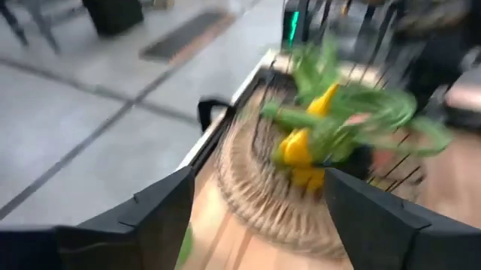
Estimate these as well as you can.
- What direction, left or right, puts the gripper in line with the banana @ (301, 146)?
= right
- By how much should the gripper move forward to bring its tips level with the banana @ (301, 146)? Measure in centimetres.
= 21.2
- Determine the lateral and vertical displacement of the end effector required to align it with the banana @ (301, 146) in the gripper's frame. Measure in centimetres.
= 7.0 right / 7.1 down
